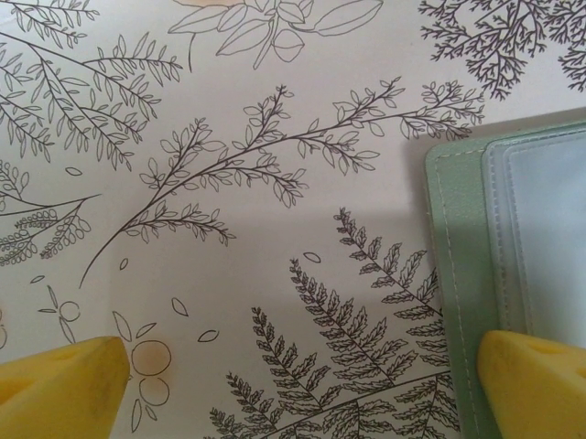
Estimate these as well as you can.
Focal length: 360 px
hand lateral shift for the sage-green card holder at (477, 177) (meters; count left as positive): -0.047
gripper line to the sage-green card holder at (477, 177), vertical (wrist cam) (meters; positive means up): 0.040
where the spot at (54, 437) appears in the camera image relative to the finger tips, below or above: below
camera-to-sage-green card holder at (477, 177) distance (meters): 0.096
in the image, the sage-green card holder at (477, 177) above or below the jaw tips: above
